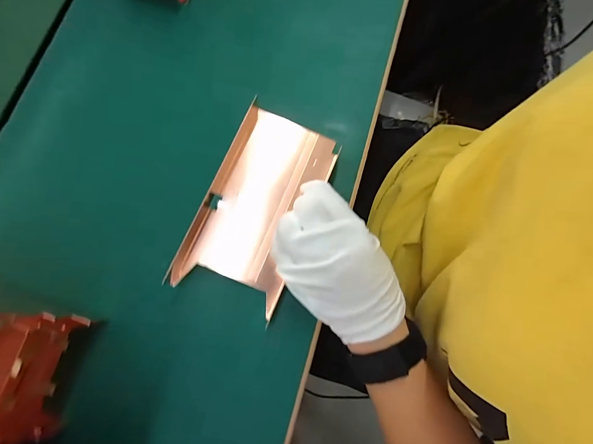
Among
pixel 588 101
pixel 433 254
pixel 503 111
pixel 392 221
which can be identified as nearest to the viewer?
pixel 588 101

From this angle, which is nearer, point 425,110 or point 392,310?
point 392,310

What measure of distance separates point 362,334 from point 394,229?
0.515ft

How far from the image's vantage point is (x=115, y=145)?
1.339 ft

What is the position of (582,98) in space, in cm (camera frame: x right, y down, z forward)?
(16.5, -7.1, 18.3)

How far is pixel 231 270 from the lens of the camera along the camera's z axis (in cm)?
26.4

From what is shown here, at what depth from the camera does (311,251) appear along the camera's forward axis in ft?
0.708

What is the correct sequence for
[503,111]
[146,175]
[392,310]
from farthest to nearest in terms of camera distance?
[503,111]
[146,175]
[392,310]

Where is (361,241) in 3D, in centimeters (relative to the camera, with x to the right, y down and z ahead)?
(4.4, 1.3, 21.5)

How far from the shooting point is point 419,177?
14.83 inches

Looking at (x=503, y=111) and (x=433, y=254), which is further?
(x=503, y=111)

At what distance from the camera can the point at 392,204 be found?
0.383 meters

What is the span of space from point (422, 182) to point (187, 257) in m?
0.269

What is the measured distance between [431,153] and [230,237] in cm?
27.5

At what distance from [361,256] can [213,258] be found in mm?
122

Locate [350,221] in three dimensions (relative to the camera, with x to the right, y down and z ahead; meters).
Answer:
(0.038, 0.000, 0.222)

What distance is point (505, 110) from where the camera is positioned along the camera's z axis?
75.3 centimetres

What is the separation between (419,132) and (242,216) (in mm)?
356

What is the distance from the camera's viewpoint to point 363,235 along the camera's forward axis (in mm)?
218

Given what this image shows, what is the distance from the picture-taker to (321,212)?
0.737 feet

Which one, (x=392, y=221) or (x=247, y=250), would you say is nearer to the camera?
(x=247, y=250)

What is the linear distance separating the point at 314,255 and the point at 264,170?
107mm

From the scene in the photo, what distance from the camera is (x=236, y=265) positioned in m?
0.266
